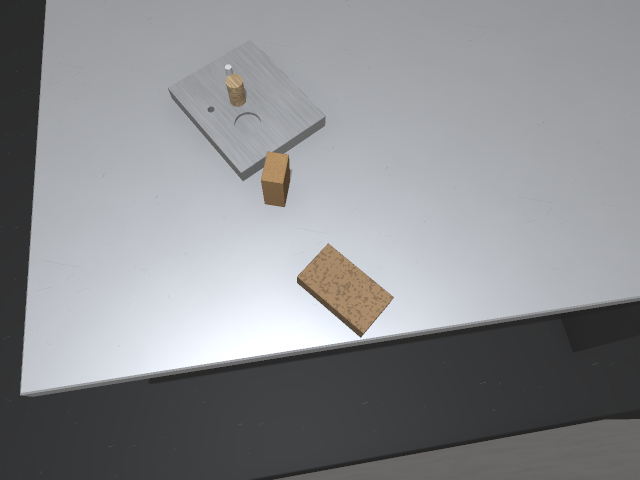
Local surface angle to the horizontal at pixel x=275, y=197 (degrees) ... 90°
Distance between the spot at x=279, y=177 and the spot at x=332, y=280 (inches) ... 5 in
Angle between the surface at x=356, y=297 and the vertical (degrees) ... 90°
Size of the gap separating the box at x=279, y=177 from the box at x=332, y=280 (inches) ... 3 in
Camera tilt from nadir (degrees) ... 22°
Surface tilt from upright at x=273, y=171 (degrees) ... 90°
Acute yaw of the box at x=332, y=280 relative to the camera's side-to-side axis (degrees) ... 41°
